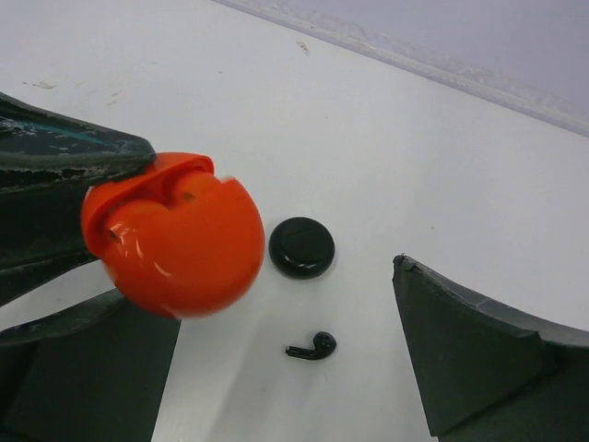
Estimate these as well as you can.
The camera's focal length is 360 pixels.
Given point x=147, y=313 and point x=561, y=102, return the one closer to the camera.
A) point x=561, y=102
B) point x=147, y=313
B
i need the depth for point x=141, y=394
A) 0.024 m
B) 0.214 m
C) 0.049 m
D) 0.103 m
D
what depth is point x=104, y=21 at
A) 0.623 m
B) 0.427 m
B
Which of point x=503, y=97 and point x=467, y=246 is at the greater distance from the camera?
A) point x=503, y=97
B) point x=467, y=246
A
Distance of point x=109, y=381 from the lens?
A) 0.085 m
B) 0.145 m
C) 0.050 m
A
